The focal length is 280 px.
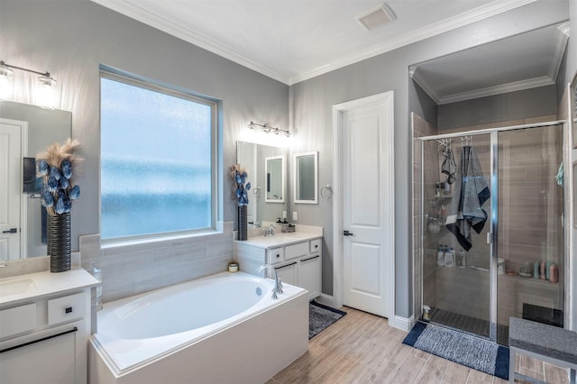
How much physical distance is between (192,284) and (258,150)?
1705 millimetres

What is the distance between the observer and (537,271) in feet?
8.79

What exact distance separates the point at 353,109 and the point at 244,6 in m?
1.58

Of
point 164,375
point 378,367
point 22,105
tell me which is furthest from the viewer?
point 378,367

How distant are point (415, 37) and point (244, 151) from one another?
2.12 m

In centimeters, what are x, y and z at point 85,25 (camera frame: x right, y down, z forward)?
(-155, -127, 210)

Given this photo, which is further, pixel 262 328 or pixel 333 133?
pixel 333 133

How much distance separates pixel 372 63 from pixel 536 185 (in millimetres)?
2023

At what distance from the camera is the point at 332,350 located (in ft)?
7.98

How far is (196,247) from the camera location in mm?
2775

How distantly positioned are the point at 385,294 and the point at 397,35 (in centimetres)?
268

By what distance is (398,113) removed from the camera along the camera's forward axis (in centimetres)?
286

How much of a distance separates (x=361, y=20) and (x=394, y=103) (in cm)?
86

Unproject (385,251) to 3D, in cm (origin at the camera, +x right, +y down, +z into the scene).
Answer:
(105, 64, 299)

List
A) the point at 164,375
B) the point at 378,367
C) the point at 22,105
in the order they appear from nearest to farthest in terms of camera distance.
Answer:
the point at 164,375
the point at 22,105
the point at 378,367

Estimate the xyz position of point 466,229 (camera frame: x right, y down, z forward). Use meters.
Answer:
(1.89, 0.40, 2.93)

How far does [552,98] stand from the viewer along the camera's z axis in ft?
10.0

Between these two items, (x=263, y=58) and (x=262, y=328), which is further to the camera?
(x=263, y=58)

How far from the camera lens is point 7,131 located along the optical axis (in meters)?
1.78

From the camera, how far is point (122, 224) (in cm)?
241

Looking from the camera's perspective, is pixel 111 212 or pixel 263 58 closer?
pixel 111 212

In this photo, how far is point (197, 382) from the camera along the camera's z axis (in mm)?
1618

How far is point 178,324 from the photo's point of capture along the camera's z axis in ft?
7.87
